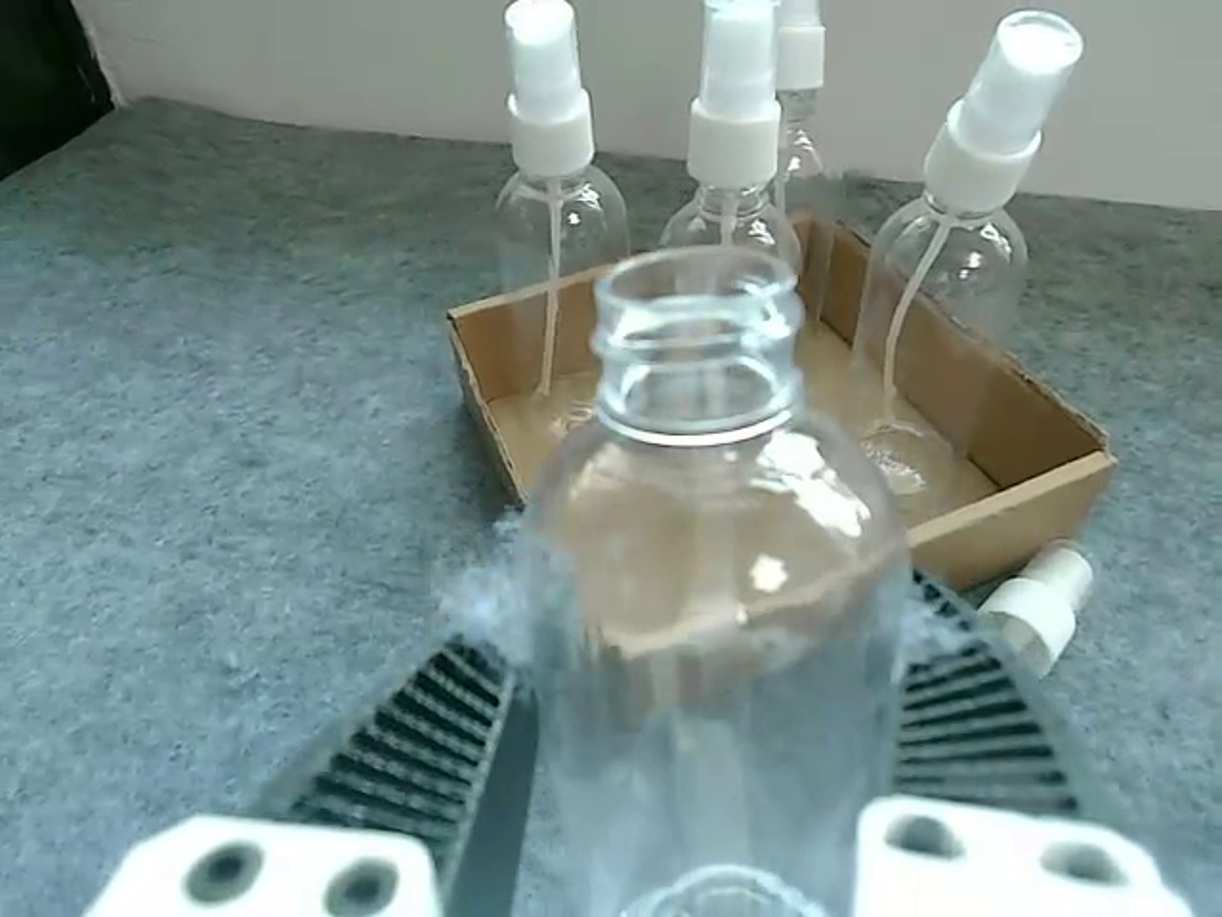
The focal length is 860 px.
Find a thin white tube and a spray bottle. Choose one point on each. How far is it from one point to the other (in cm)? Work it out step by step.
Thin white tube: at (944, 224), depth: about 21.9 cm
Spray bottle: at (562, 214), depth: about 24.9 cm
Offset in the image plane: about 9.9 cm
Depth offset = 24.9 - 21.9 = 3.0 cm
Total distance = sqrt(offset in the image plane^2 + depth offset^2) = sqrt(9.9^2 + 3.0^2) = 10.3 cm
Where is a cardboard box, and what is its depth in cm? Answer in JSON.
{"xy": [1012, 511], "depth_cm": 23.3}
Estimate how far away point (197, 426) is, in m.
0.327
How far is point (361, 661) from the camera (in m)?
0.251
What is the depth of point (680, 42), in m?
0.414
